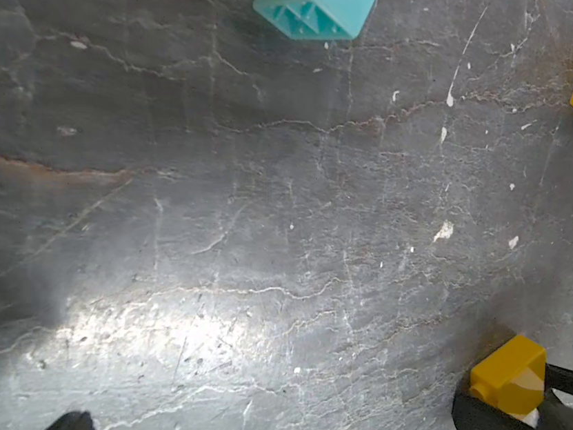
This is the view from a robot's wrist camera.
Prompt: Does the spot at 194,382 fall at a range of less than 0.09 m from the camera?
(a) Yes
(b) No
Response: b

Prompt: What is the distance between the spot at 194,382 and the spot at 498,212, measured point to point?
(a) 0.257 m
(b) 0.145 m
(c) 0.454 m
Response: b

Prompt: Tell me which of the spot at 20,255 and the spot at 485,28 sits nearer to the lens.
(a) the spot at 20,255
(b) the spot at 485,28
Response: a

Prompt: Who is nearer to the camera, the spot at 498,212 or the spot at 494,36?
(a) the spot at 494,36
(b) the spot at 498,212
Response: a

Prompt: distance from camera to the spot at 415,166?
(a) 0.171 m
(b) 0.323 m
Response: a

Prompt: From the camera, how far is the spot at 561,10?
(a) 0.089 m
(b) 0.041 m
(c) 0.192 m
(d) 0.019 m
Response: c

